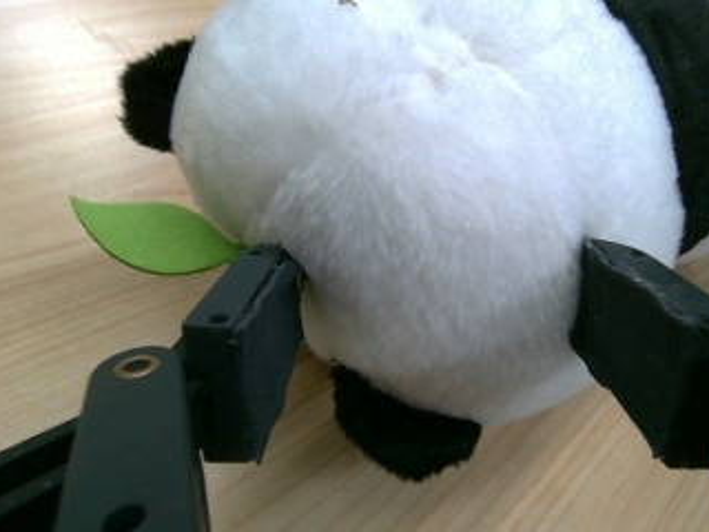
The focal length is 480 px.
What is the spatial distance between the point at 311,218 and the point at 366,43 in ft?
0.130

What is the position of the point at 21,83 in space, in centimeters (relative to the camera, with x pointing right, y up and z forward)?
(-13.2, 7.3, 20.0)

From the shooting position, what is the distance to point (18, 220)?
0.540 feet

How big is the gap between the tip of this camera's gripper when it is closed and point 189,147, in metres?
0.064

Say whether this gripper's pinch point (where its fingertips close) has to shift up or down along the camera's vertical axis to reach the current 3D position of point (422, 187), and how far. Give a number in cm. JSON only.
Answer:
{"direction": "up", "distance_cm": 1.8}

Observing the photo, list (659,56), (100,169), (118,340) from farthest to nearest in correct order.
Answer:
(100,169) → (118,340) → (659,56)

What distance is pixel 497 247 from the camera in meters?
0.099

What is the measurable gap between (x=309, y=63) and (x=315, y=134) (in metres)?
0.016

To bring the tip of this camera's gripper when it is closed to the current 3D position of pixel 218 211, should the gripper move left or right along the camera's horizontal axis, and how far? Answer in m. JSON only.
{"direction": "left", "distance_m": 0.048}

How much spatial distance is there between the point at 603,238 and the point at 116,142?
7.02 inches

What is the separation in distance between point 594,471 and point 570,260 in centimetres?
10.8

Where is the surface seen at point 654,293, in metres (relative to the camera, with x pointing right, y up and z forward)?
(0.045, -0.004, 0.068)

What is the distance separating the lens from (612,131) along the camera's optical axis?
109 mm

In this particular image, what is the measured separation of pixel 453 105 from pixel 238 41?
0.050 metres

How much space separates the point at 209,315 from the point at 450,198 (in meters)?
0.051

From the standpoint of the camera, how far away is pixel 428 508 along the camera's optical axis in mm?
141

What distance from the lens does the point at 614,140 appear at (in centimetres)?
11.0

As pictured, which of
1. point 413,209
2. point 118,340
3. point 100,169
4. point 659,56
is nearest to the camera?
point 413,209

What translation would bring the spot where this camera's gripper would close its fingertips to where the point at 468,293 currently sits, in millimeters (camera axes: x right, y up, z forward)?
(6, -4, -10)

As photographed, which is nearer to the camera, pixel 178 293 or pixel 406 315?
pixel 406 315

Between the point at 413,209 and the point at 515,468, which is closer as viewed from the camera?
the point at 413,209

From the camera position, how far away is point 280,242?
0.095 meters

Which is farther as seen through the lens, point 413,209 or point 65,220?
point 65,220

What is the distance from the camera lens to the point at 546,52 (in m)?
0.108

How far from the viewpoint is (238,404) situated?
73 mm

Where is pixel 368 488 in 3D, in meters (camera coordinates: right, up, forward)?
(0.004, -0.065, 0.141)

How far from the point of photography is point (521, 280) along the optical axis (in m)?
0.101
